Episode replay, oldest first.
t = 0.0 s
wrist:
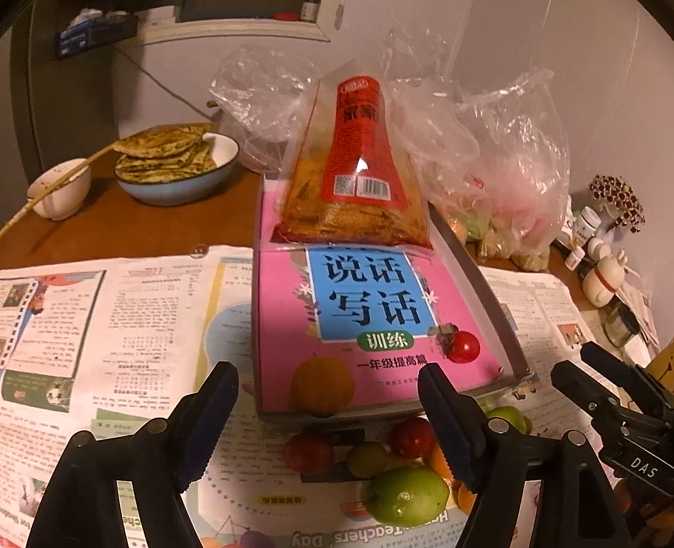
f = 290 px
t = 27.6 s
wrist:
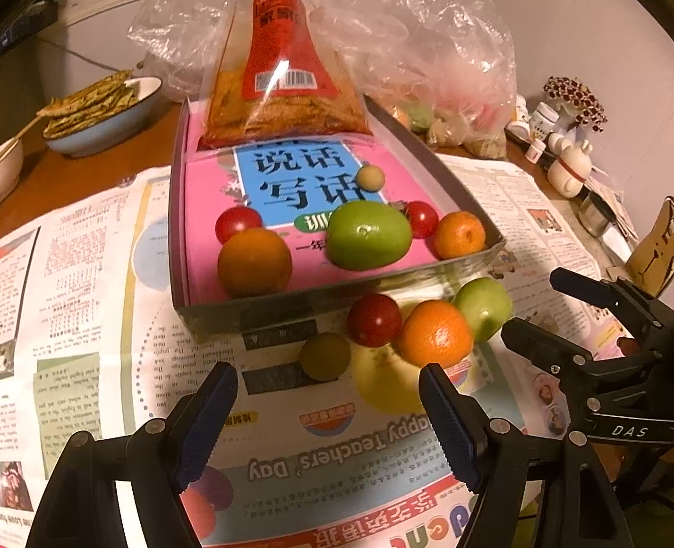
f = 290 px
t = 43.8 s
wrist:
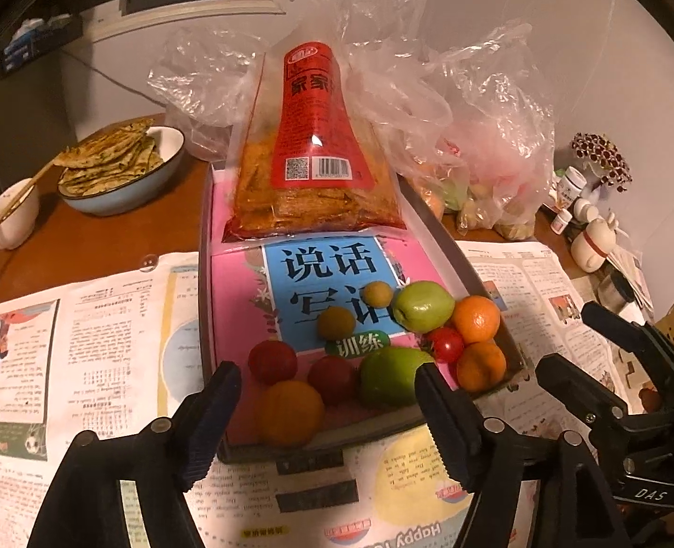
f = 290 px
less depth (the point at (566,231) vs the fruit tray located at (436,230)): The fruit tray located at (436,230)
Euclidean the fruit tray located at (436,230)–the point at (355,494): 25 centimetres
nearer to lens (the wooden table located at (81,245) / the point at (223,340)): The point at (223,340)
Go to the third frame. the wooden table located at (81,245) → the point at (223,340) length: 22 centimetres
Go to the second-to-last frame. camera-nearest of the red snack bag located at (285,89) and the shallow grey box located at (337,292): The shallow grey box
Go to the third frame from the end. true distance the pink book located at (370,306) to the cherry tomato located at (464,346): 9 centimetres
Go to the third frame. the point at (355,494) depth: 15 centimetres
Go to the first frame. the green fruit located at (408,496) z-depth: 13 centimetres
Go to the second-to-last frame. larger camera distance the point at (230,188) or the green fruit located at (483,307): The point at (230,188)
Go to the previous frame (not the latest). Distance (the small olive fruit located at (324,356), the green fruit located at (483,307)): 10 centimetres
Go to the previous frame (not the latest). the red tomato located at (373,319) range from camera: 15 centimetres
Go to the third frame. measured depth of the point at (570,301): 32 centimetres
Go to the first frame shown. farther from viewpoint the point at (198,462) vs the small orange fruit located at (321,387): The small orange fruit located at (321,387)
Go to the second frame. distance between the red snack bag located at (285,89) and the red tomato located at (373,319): 23 centimetres
